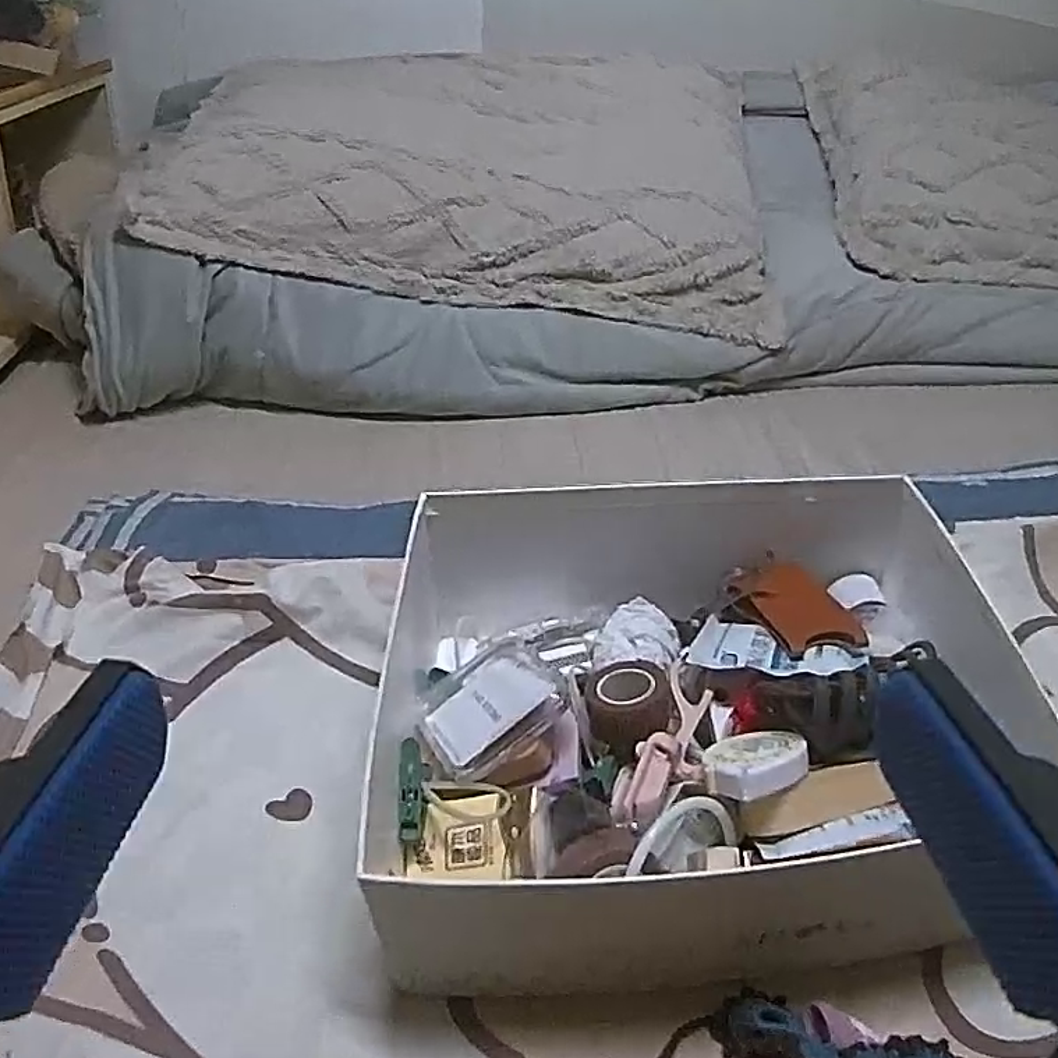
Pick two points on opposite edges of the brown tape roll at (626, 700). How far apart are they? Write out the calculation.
Physical span ≈ 4.6 cm
Edge pixels: (588, 722), (674, 693)
Apparent span = √((674 − 588)² + (722 − 693)²) = 91 px
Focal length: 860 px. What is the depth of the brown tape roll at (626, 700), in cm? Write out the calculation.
Distance from the camera = focal length × physical span ÷ apparent span = 860 × 4.6 ÷ 91 = 43.5 cm
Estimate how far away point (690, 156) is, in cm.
94.7
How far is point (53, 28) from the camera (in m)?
0.899
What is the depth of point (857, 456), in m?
0.760
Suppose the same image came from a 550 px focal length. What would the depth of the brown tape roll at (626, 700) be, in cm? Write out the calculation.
Distance from the camera = focal length × physical span ÷ apparent span = 550 × 4.6 ÷ 91 = 27.8 cm
